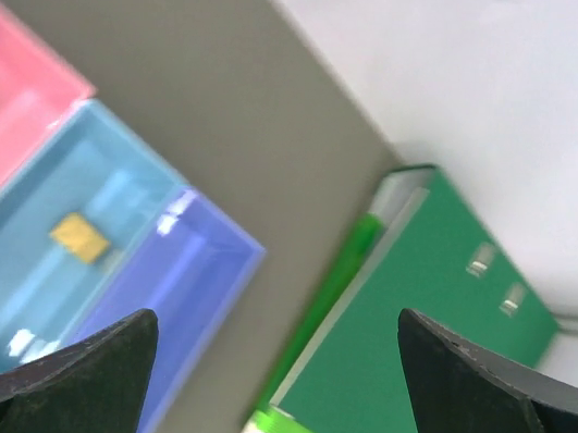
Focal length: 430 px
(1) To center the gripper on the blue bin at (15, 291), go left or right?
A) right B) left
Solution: B) left
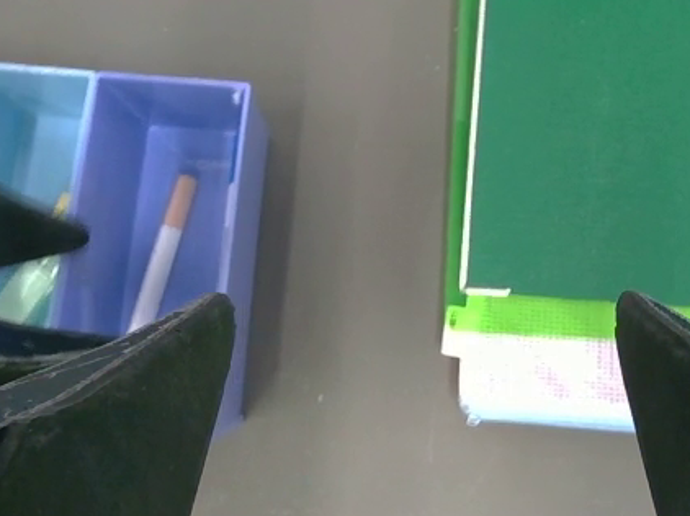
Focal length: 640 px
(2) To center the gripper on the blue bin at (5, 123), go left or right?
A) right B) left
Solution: B) left
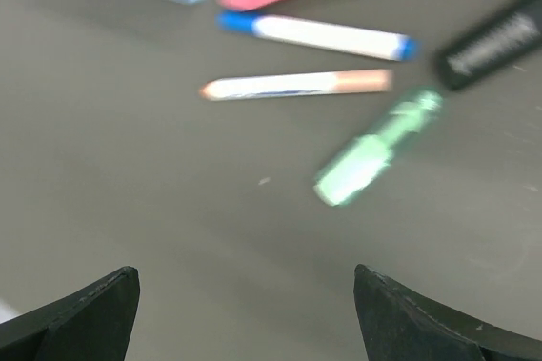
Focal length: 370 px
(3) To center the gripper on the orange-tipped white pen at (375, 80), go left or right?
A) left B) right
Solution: B) right
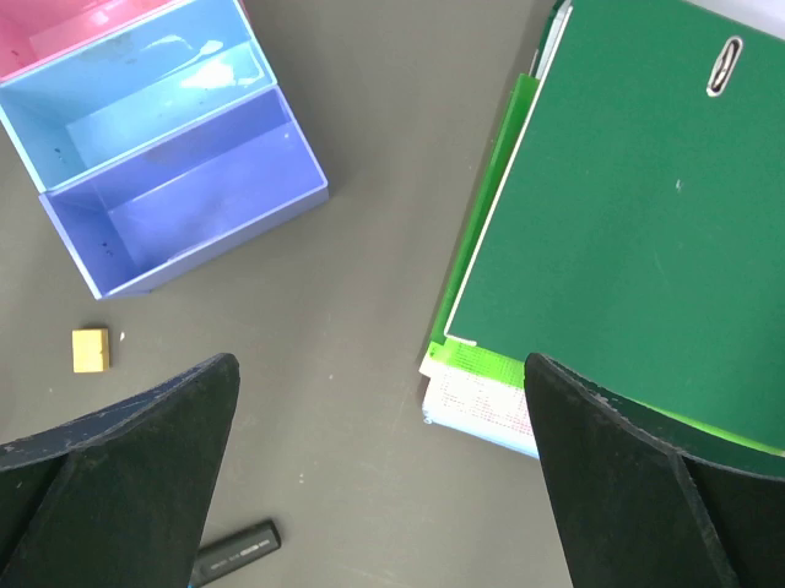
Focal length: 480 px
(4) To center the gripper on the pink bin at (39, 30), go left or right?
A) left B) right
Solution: A) left
